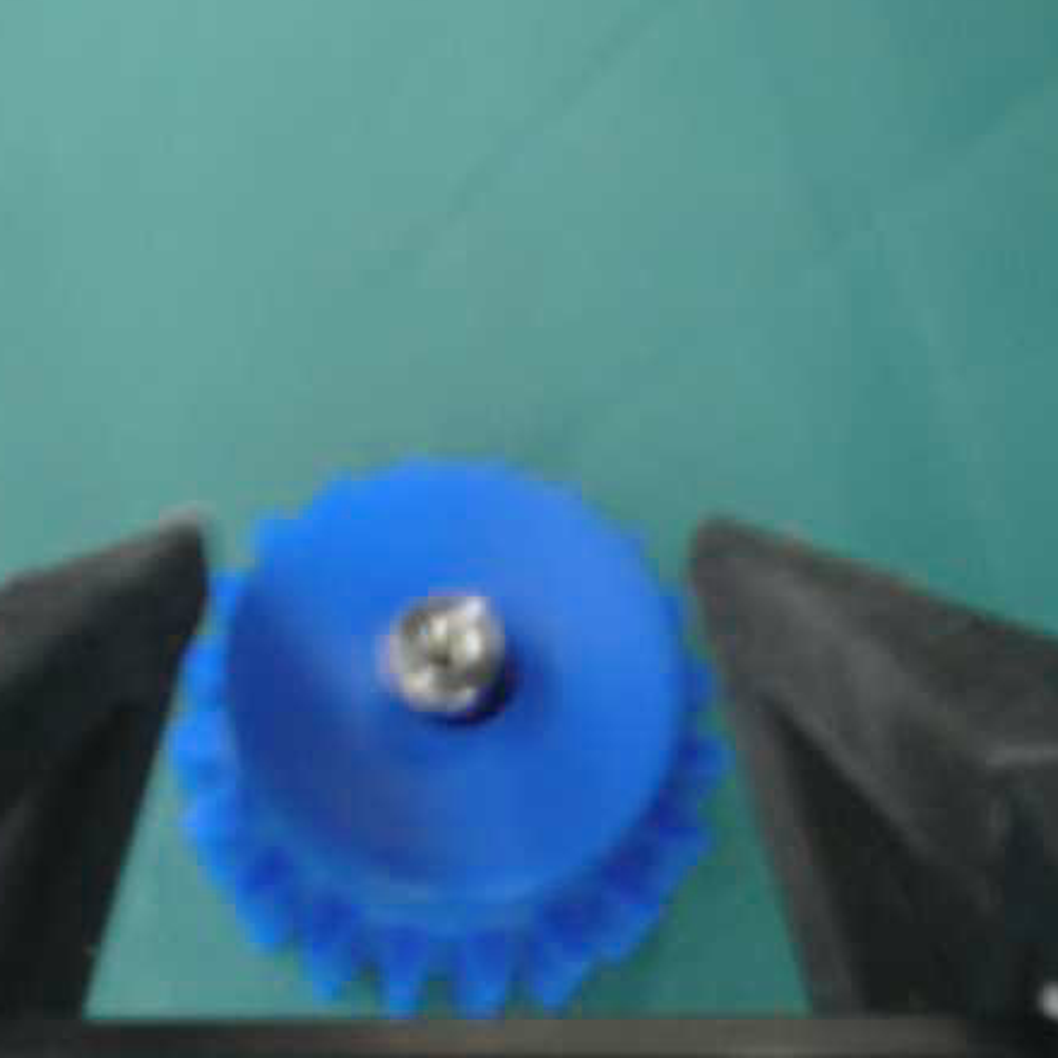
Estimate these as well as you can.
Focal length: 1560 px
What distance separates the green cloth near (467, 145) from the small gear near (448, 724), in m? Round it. 0.12 m.
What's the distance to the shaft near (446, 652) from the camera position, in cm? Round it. 16 cm.
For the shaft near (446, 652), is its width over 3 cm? No.
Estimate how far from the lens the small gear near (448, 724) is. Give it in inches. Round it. 6 in.
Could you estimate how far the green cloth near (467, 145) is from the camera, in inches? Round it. 10 in.
